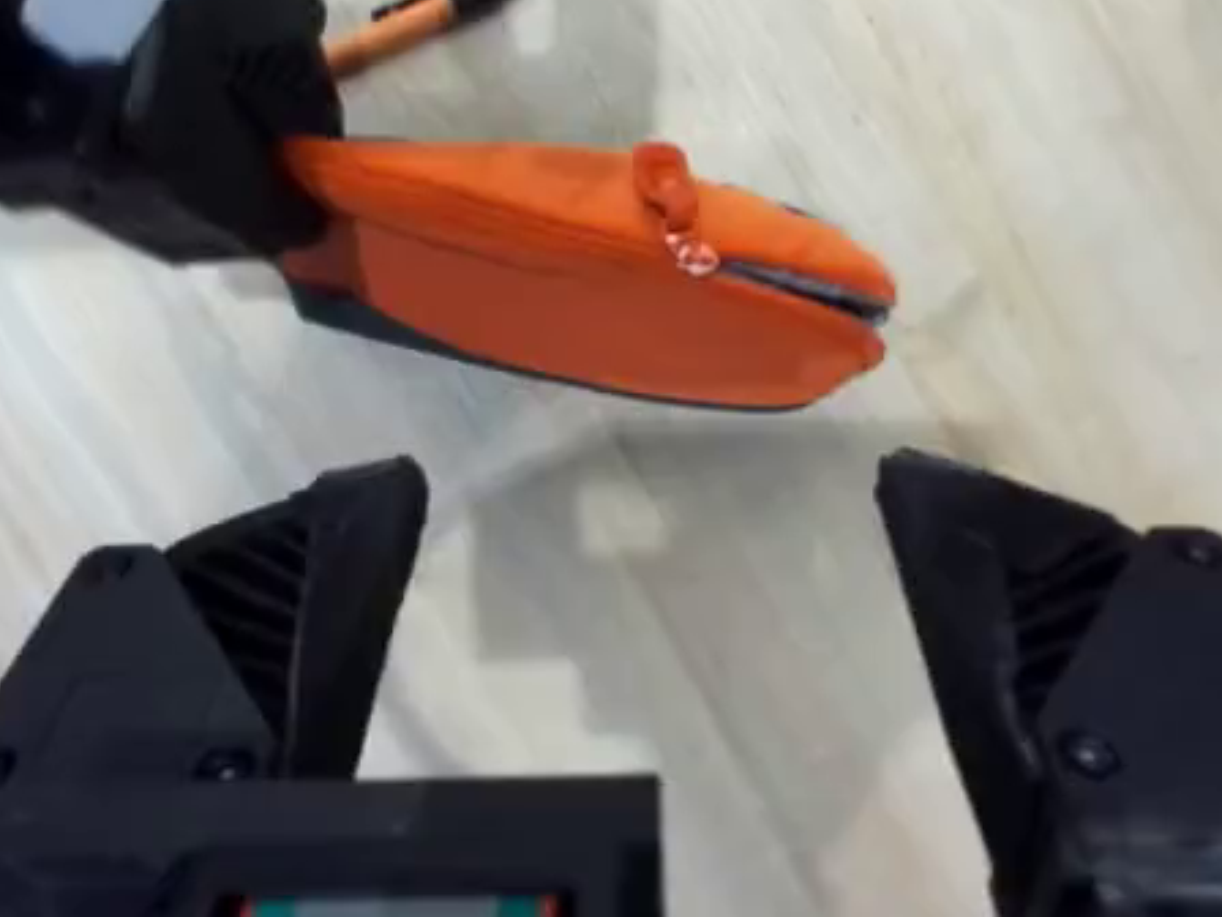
depth of the orange bag
Report lengths in mm. Roughly is fine. 315
Would the orange bag make it through a 40 millimetres-wide passage? No
Roughly how long would you say the orange bag is? Report lengths in mm. Roughly is fine. 188
